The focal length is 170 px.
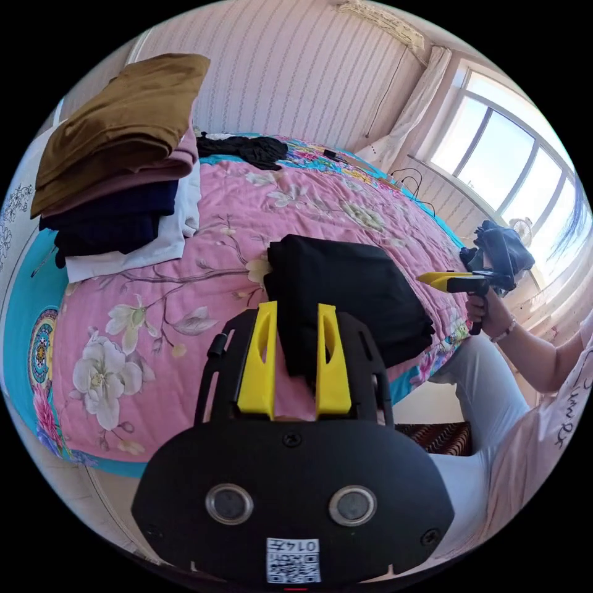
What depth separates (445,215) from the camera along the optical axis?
1.294m

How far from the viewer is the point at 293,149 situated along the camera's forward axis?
0.944 m

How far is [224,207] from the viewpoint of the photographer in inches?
14.11

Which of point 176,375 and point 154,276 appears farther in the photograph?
point 154,276

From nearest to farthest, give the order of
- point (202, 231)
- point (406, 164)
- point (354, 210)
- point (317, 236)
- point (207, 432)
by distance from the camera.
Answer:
point (207, 432)
point (202, 231)
point (317, 236)
point (354, 210)
point (406, 164)

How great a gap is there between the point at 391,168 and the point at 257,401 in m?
2.628

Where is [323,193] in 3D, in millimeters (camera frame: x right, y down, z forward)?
(84, -392, 551)

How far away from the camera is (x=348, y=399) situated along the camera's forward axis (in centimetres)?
6.3

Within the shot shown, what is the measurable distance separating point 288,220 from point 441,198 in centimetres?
197.7

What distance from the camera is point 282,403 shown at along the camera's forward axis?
19.1 centimetres

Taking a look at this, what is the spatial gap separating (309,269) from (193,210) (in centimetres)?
26.8

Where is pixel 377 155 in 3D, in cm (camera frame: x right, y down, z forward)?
(93.0, -175.5, 150.6)

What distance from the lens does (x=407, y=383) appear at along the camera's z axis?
0.965 ft

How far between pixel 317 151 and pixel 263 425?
1611 mm

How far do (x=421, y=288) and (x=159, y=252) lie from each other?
1.941 feet

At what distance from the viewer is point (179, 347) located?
187 mm

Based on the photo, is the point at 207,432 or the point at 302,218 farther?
the point at 302,218

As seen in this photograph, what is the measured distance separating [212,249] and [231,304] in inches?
4.48

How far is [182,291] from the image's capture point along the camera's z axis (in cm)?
22.3

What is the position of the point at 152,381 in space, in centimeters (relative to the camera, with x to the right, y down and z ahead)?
(-18.0, 9.6, 15.3)

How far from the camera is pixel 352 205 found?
1.846 ft

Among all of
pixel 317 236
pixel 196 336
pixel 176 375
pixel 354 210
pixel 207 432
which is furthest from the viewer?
pixel 354 210

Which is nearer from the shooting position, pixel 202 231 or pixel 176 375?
pixel 176 375
